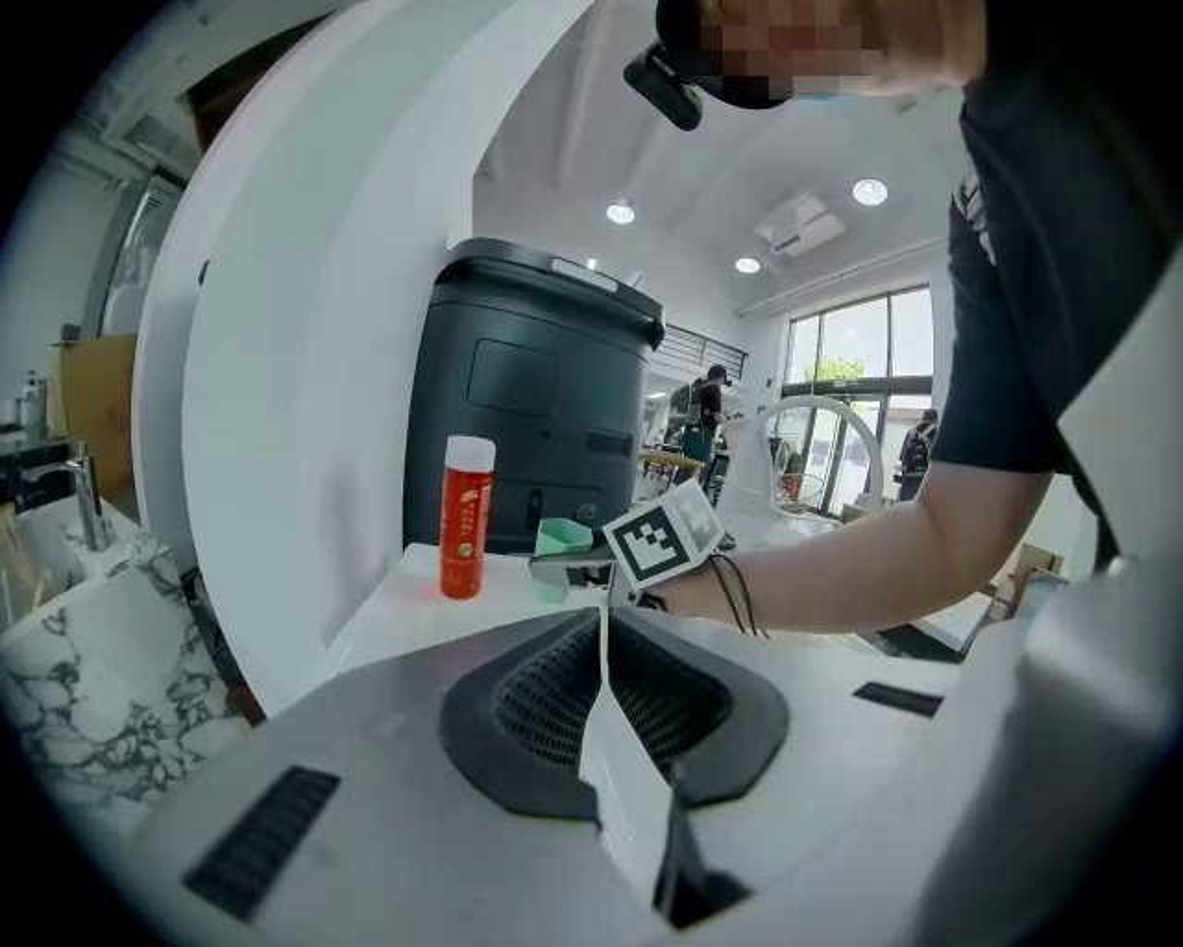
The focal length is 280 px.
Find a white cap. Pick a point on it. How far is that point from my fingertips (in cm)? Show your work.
Where the fingertips would meet: at (614, 600), depth ≈ 11.0 cm
White cap: at (472, 455), depth ≈ 30.5 cm
Ahead = object depth − fingertip depth = 30.5 − 11.0 = 19.5 cm
Right of the fingertips ≈ -15.0 cm
Down from the fingertips ≈ -7.2 cm
Total distance = √(ahead² + right² + down²) = √(19.5² + (-15.0)² + (-7.2)²) = 25.6 cm
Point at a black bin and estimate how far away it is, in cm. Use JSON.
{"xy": [527, 417], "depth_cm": 51.1}
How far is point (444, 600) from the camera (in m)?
0.31
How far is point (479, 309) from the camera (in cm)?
43.9
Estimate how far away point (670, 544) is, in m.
0.22
